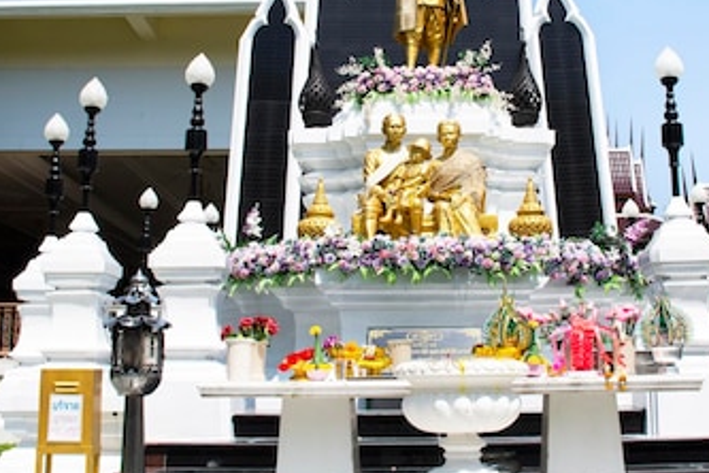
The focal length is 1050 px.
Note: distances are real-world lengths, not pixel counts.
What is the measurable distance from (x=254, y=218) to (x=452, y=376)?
5454 millimetres

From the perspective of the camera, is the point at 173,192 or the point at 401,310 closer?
the point at 401,310

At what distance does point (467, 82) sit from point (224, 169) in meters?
9.88

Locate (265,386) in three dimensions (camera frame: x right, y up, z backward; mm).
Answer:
(-418, -703, -5046)

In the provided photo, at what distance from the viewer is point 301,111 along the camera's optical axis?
35.9 feet

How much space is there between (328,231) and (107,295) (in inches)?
80.0

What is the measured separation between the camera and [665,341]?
715cm

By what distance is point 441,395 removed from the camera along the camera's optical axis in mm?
4633

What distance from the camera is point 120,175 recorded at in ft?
66.6

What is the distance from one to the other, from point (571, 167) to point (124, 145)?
8.80 m

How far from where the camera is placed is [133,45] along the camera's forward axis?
17810 mm

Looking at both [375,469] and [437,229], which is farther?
[437,229]

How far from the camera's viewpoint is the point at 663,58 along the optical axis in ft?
29.0

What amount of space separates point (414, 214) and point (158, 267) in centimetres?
231

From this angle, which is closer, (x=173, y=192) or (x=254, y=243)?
(x=254, y=243)

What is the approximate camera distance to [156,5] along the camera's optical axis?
1621 cm

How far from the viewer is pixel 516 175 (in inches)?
418

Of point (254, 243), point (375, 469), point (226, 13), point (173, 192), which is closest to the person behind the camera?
point (375, 469)

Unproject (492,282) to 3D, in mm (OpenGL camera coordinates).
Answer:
(1083, -356, -8193)

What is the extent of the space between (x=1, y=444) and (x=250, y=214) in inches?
294

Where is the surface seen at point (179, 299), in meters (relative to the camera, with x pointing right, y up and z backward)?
(-1.25, -0.45, -7.70)

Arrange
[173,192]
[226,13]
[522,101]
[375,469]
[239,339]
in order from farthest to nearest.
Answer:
[173,192]
[226,13]
[522,101]
[239,339]
[375,469]

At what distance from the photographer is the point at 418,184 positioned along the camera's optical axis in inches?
355
